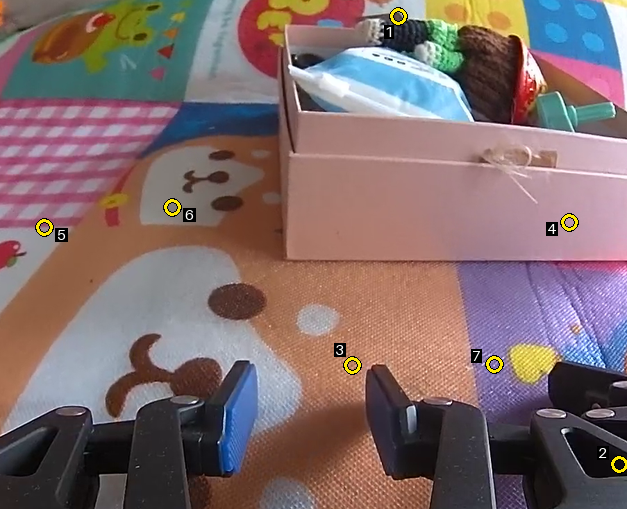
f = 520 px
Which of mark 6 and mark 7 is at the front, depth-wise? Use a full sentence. In this photo, of mark 6 and mark 7, the one closer to the camera is mark 7.
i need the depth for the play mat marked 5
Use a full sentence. Measured from the camera, the play mat marked 5 is 26.2 centimetres away.
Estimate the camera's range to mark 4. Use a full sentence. In camera coordinates, mark 4 has a depth of 22.6 centimetres.
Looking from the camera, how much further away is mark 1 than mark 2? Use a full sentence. Relative to mark 2, mark 1 is further back by 35.6 centimetres.
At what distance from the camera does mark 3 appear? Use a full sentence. Mark 3 has a depth from the camera of 18.1 centimetres.
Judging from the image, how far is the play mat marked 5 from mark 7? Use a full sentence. Going straight from the play mat marked 5 to mark 7 covers 23.8 centimetres.
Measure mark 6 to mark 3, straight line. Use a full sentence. The distance separating mark 6 and mark 3 is roughly 14.0 centimetres.
